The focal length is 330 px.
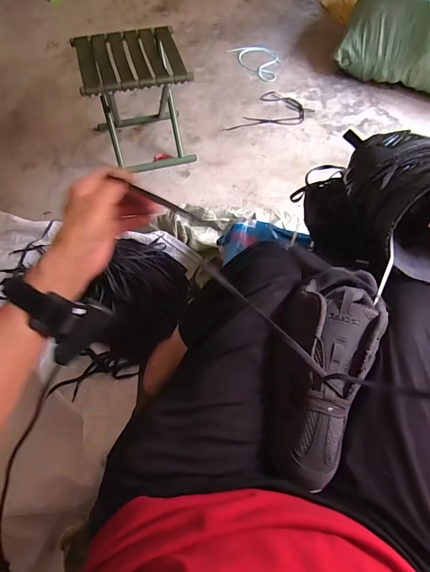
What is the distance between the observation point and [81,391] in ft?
2.42

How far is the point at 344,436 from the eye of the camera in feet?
1.20

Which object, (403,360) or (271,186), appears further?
(271,186)

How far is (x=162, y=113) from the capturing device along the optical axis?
3.992 feet

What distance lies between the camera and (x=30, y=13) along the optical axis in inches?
63.92

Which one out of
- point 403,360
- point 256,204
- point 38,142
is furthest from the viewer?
point 38,142

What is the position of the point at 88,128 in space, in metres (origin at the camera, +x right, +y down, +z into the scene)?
(-0.484, -0.603, 1.275)

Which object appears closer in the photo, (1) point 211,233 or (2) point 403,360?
(2) point 403,360

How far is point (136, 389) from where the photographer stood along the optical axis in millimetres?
741

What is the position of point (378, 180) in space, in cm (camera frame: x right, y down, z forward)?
(22.4, -14.5, 45.6)

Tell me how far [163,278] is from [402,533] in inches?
24.85

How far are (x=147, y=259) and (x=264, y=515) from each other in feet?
2.16

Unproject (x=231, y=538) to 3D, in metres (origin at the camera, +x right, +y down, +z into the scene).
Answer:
(0.013, 0.197, 0.260)

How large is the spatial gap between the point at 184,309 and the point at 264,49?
4.363 ft

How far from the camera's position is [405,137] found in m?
0.47

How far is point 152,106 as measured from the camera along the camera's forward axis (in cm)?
127.8

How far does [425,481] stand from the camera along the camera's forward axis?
1.105ft

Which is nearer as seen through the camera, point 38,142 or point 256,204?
point 256,204

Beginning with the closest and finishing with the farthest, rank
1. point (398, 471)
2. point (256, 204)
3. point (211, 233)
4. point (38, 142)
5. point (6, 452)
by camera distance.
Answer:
point (398, 471) → point (6, 452) → point (211, 233) → point (256, 204) → point (38, 142)

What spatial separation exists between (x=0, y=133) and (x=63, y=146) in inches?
10.47

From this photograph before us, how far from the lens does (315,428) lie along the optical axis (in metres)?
0.34

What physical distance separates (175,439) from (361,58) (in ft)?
5.26

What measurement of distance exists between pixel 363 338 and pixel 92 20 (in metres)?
2.00
